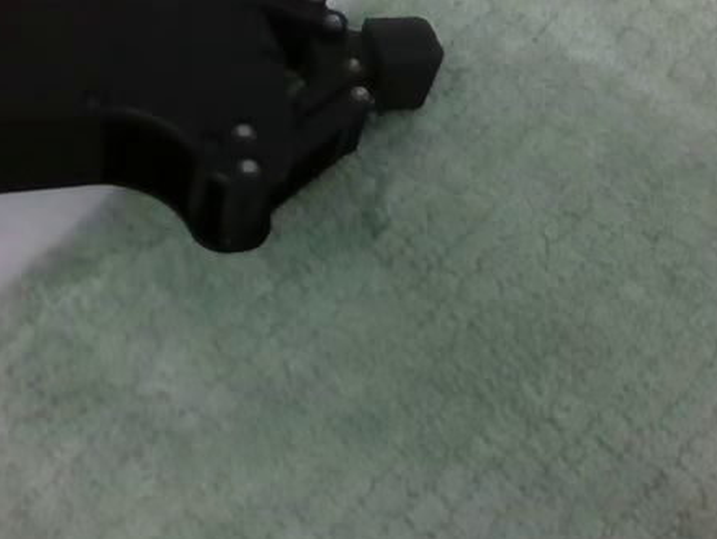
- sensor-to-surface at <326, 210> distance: 25.5 cm.
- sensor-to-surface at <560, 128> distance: 25.4 cm.
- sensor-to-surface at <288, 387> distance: 23.6 cm.
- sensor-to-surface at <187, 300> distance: 25.0 cm.
